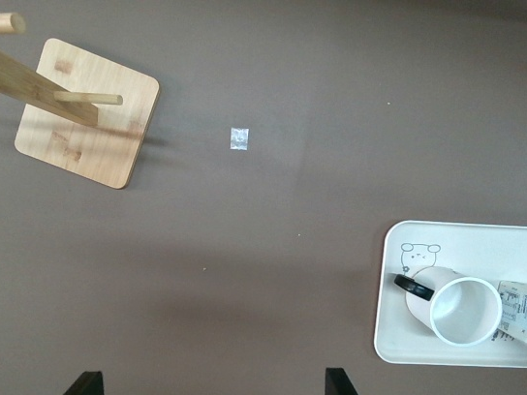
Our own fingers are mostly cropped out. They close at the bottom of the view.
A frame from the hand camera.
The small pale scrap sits 413 millimetres from the gripper's fingertips.
